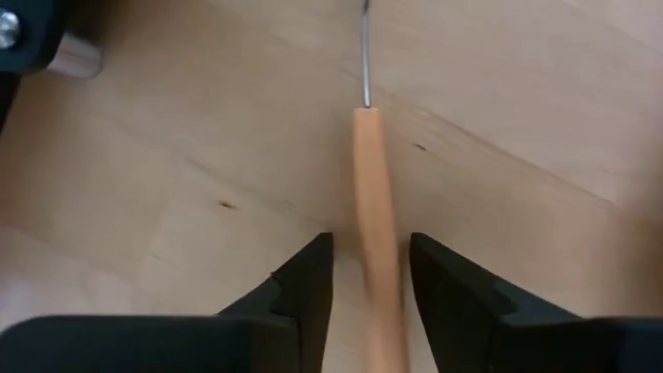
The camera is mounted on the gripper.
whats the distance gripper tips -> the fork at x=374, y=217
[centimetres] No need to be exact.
The gap is 2 centimetres.
